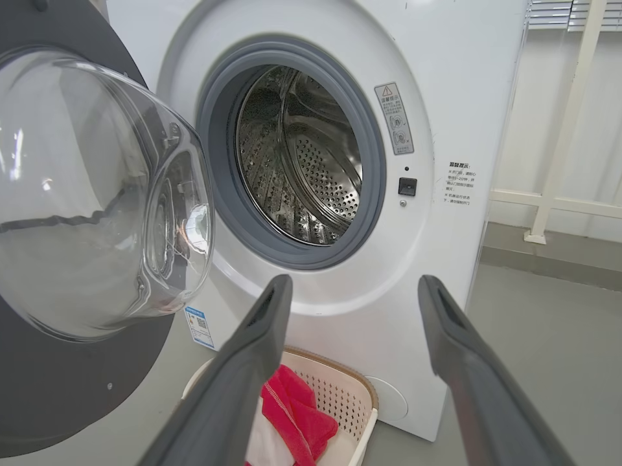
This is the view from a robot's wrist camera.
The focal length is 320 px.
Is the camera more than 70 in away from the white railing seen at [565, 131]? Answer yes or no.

no

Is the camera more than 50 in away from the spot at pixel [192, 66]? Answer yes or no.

no

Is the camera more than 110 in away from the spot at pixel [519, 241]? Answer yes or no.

no

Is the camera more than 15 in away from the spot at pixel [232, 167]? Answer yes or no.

yes

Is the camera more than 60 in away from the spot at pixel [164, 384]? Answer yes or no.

no

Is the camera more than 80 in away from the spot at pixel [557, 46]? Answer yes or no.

no

